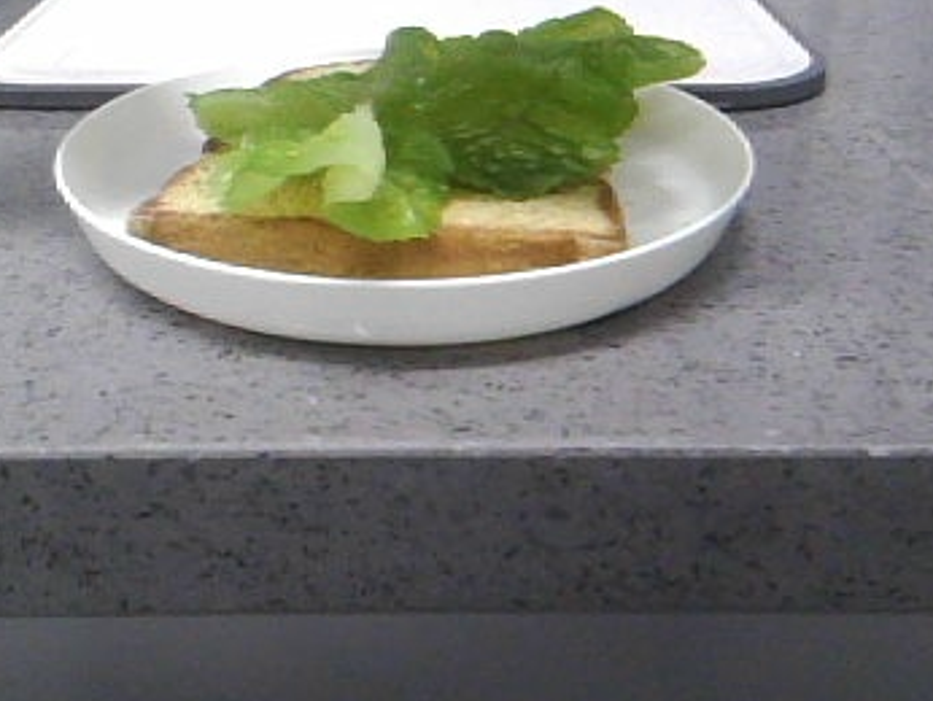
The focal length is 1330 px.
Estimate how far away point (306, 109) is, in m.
0.33
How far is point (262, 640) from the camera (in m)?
0.30
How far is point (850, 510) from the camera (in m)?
0.26
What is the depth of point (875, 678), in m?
0.31
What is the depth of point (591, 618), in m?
0.30
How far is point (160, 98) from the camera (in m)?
0.40
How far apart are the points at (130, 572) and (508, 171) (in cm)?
13.4
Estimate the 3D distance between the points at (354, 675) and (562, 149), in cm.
13.6
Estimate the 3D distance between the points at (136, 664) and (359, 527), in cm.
7.5
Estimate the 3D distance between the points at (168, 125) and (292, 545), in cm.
17.7
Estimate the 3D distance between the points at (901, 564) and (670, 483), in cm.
5.2
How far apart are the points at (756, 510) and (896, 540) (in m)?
0.03
